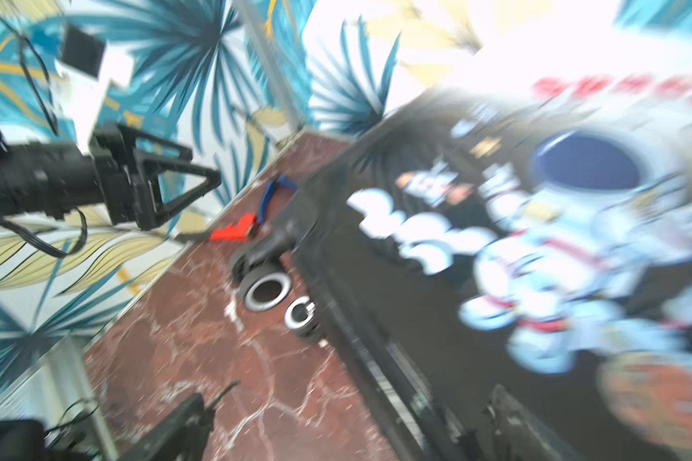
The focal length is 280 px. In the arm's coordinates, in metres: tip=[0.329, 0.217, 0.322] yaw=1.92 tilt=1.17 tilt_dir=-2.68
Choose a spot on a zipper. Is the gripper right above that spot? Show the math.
Zipper: pixel (397, 401)
Going straight down, the gripper lands at: (381, 443)
Gap right in the picture: about 0.011 m
Gap up in the picture: about 0.018 m
Picture right, in the arm's axes = (cos(yaw), sin(yaw)) = (cos(1.92), sin(1.92)) = (-0.342, 0.940)
Picture up, in the arm's axes = (-sin(yaw), cos(yaw)) = (-0.940, -0.342)
Move = gap right * picture right + gap up * picture up = 0.011 * (-0.342, 0.940) + 0.018 * (-0.940, -0.342) = (-0.021, 0.004) m
New position = tip + move = (0.329, 0.217) + (-0.021, 0.004) = (0.308, 0.221) m
Length of the move = sqrt((-0.021)^2 + 0.004^2) = 0.021 m
Lined up (within 0.02 m)? 0.021 >= 0.02, so no
